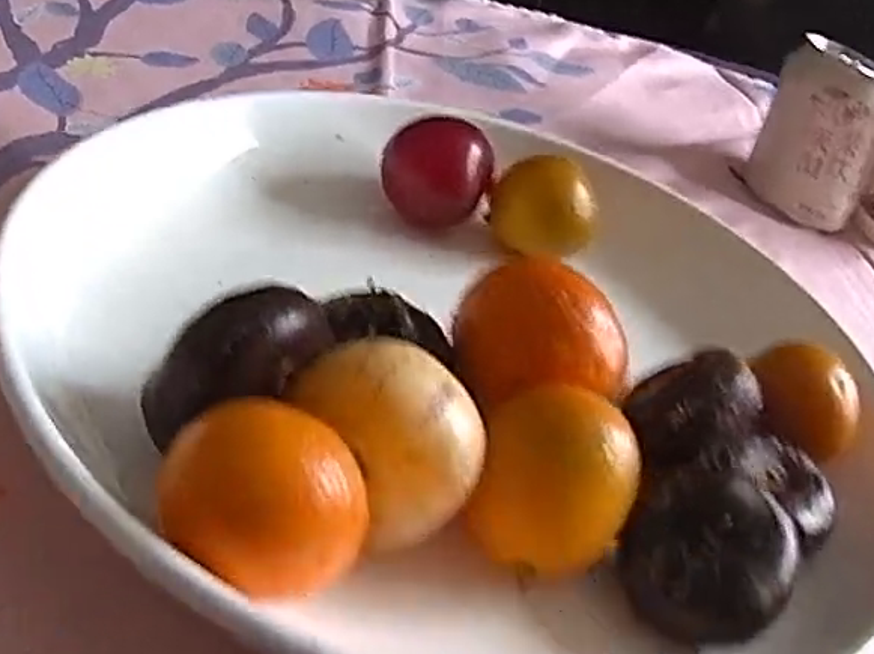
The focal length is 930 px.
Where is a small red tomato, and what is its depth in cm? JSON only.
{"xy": [433, 166], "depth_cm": 28.9}
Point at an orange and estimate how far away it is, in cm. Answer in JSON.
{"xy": [257, 492], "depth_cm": 15.2}
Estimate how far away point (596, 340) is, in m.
0.207
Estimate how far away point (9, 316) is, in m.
0.183
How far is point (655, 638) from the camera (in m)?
0.189
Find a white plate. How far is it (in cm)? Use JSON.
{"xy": [182, 206], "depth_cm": 27.2}
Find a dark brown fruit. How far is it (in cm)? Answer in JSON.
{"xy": [248, 343], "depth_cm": 17.6}
